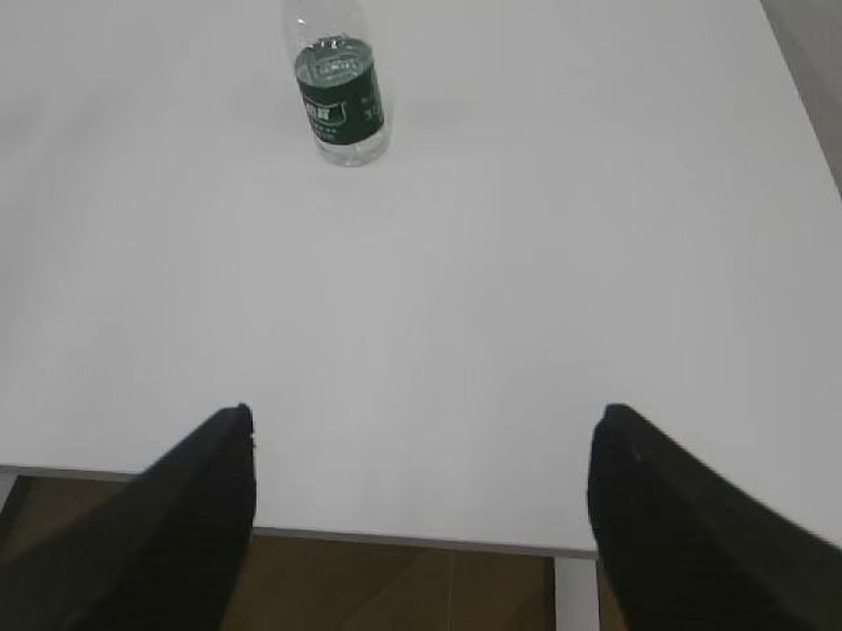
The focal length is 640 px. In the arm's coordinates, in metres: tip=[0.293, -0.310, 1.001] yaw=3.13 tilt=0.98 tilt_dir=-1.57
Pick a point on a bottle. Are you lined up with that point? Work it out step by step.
Bottle: at (340, 92)
Spot straight below the gripper: (424, 591)
Gap right in the image ≈ -0.053 m
Gap up in the image ≈ 0.323 m
Image right, in the arm's axes = (cos(yaw), sin(yaw)) = (cos(3.13), sin(3.13)) = (-1.000, 0.012)
Image up, in the arm's axes = (-sin(yaw), cos(yaw)) = (-0.012, -1.000)
Move = gap right · image right + gap up · image up = -0.053 · (-1.000, 0.012) + 0.323 · (-0.012, -1.000) = (0.049, -0.324) m
Target = tip + move = (0.293, -0.310) + (0.049, -0.324) = (0.342, -0.634) m
Length of the move = √(0.049² + (-0.324)²) = 0.328 m
Lined up (within 0.02 m)? 0.328 ≥ 0.02, so no
